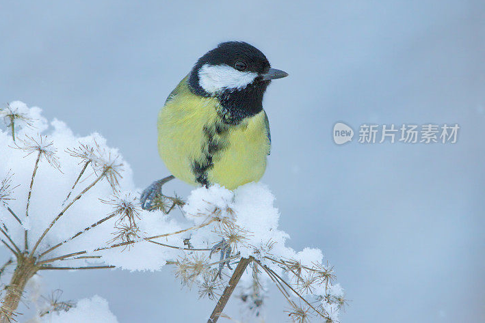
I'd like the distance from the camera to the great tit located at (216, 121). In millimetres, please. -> 328 millimetres
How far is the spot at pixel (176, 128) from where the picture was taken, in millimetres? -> 338 millimetres
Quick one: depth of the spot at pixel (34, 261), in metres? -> 0.272 metres
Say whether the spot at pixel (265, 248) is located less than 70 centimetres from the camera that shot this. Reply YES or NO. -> YES
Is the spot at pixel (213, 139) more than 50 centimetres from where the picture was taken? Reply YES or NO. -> NO
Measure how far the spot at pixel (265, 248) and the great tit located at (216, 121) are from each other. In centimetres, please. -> 7.3 centimetres
